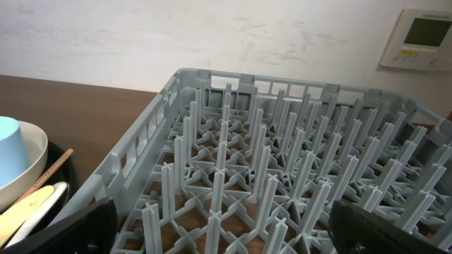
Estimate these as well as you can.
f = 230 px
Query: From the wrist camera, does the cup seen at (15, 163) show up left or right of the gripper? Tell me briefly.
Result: Going by the photo, left.
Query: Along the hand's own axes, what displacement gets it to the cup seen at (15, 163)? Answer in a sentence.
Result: You'd move 247 mm to the left, 80 mm down and 152 mm forward.
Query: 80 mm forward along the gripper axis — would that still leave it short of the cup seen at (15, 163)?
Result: Yes
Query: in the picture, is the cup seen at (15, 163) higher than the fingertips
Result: Yes.
